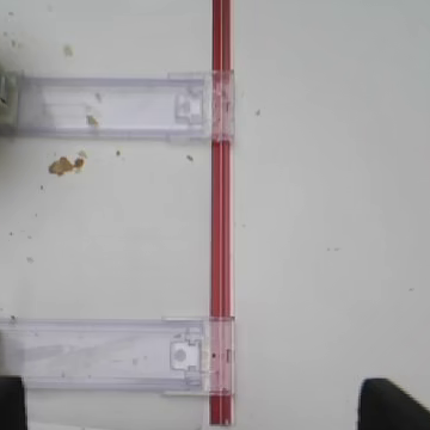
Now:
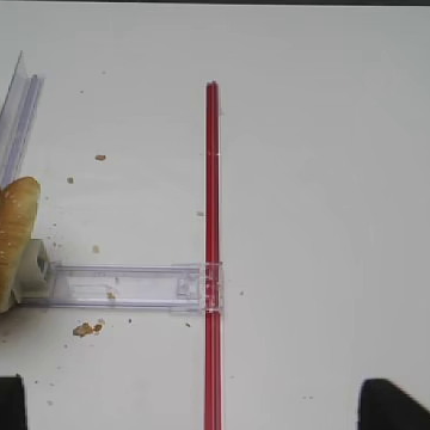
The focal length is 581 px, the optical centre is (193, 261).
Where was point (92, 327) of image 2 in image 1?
[72, 163]
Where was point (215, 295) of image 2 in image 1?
[224, 118]
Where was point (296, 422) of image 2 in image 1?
[319, 279]
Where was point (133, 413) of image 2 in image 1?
[127, 271]
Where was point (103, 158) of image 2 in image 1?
out of view
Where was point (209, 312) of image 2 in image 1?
[217, 141]
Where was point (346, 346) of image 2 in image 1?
[387, 184]
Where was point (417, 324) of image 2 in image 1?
out of view
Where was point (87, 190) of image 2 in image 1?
out of view
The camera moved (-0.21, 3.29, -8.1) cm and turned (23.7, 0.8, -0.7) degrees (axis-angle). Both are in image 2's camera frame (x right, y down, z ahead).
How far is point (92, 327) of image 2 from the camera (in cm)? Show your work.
In image 1: (72, 163)
Lens distortion: small
Corrected for the turn = (72, 163) rotated by (-23.7, -0.8, 0.7) degrees = (61, 406)
Parallax in y = 406 - 327 = 79 px
Pixels from centre = 406 - 261 = 145 px
Depth = (focal length * move down - pixels from centre * move ahead) / parallax = (581 * 3.29 - 145 * (-8.1)) / 79 = (1911.49 - (-1174.5)) / 79 = 3085.99 / 79 = 39.1 cm
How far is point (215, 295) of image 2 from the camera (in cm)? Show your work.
In image 1: (224, 118)
Lens distortion: small
Corrected for the turn = (224, 118) rotated by (-23.7, -0.8, 0.7) degrees = (216, 362)
Parallax in y = 362 - 295 = 67 px
Pixels from centre = 362 - 261 = 101 px
Depth = (focal length * move down - pixels from centre * move ahead) / parallax = (581 * 3.29 - 101 * (-8.1)) / 67 = (1911.49 - (-818.1)) / 67 = 2729.59 / 67 = 40.7 cm
